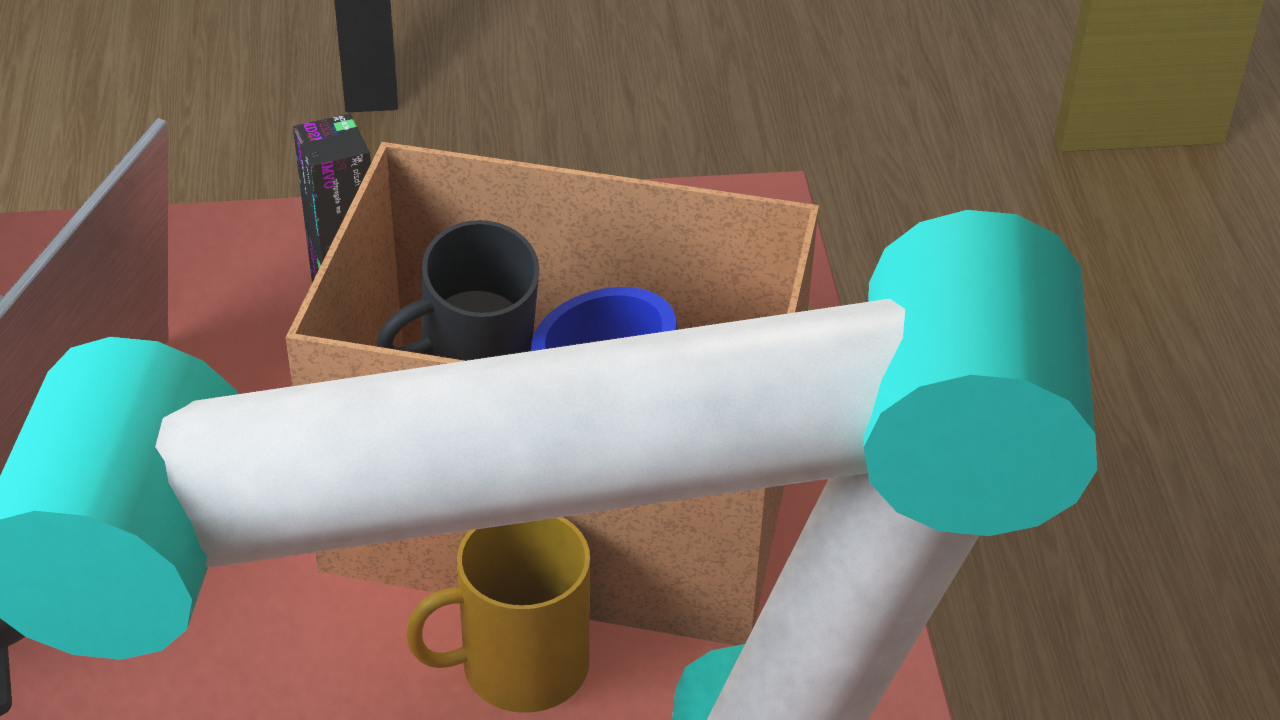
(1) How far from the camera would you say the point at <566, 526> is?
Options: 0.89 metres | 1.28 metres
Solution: 1.28 metres
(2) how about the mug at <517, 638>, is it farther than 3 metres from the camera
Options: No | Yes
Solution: No
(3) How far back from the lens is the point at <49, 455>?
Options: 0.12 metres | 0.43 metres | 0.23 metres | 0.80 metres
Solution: 0.80 metres
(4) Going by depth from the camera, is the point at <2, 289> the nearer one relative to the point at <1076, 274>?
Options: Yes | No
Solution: No
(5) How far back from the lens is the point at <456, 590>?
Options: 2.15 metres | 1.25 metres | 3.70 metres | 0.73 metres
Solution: 1.25 metres
